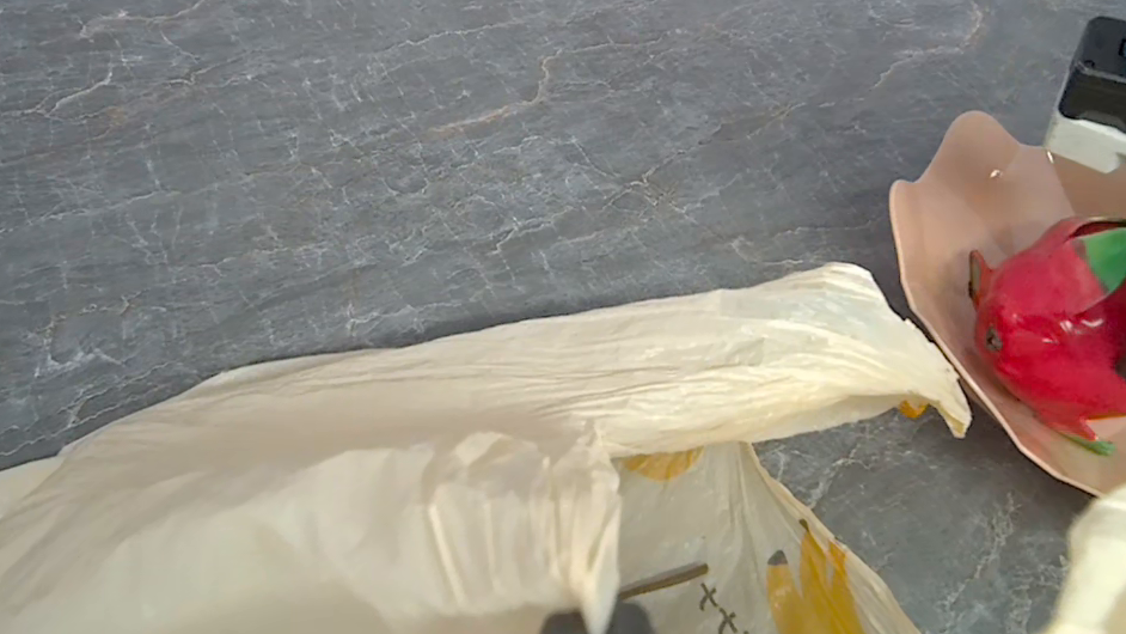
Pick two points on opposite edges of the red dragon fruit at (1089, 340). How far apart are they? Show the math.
Actual size ≈ 10.7 cm
Edges: (1087, 447), (1093, 218)
Size in pixels = √((1093 − 1087)² + (447 − 218)²) = 229 px
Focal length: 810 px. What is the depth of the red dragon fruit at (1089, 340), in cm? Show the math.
Distance = focal length × actual size ÷ size in pixels = 810 × 10.7 ÷ 229 = 37.8 cm
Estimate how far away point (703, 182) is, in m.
0.513
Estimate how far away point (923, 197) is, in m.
0.475
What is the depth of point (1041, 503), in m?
0.399
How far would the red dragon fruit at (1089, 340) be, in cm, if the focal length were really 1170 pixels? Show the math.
Distance = focal length × actual size ÷ size in pixels = 1170 × 10.7 ÷ 229 = 54.7 cm
